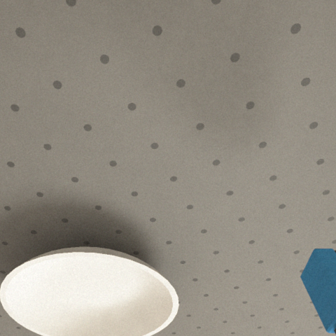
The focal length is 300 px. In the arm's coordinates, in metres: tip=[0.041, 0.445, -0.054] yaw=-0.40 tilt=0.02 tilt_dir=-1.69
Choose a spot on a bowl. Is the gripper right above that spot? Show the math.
Bowl: pixel (89, 294)
Where the gripper would land: (145, 193)
Gap right in the image ~ -0.034 m
Gap up in the image ~ -0.076 m
Image right, in the arm's axes = (cos(yaw), sin(yaw)) = (cos(-0.40), sin(-0.40)) = (0.921, -0.389)
Image up, in the arm's axes = (-sin(yaw), cos(yaw)) = (0.389, 0.921)
Move = gap right * image right + gap up * image up = -0.034 * (0.921, -0.389) + (-0.076) * (0.389, 0.921) = (-0.061, -0.057) m
Goal = tip + move = (0.041, 0.445) + (-0.061, -0.057) = (-0.020, 0.388) m
Length of the move = sqrt((-0.061)**2 + (-0.057)**2) = 0.083 m
Lined up (within 0.02 m)? 0.083 >= 0.02, so no
